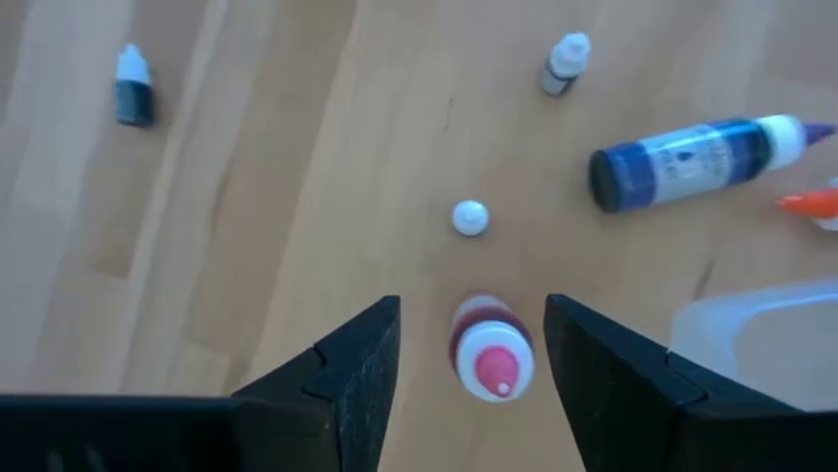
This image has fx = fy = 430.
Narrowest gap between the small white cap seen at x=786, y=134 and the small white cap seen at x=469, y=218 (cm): 14.3
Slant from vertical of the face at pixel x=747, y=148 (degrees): 81
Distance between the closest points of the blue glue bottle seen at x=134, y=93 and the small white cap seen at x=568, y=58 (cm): 23.5
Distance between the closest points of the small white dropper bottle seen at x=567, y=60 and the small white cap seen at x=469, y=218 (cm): 7.7
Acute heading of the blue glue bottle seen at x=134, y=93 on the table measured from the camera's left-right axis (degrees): 82
